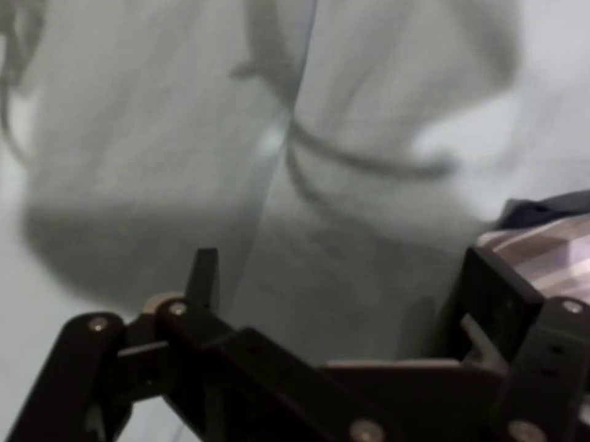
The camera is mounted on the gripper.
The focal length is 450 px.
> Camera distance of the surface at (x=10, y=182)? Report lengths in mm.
222 mm or so.
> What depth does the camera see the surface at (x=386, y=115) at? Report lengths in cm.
About 19.8 cm from the camera.
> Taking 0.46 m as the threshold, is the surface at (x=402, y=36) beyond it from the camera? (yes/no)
no
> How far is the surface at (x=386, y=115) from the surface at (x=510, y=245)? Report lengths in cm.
Around 7.3 cm.
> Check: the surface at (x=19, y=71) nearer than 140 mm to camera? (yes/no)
no
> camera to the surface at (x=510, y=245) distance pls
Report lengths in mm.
Roughly 185 mm.
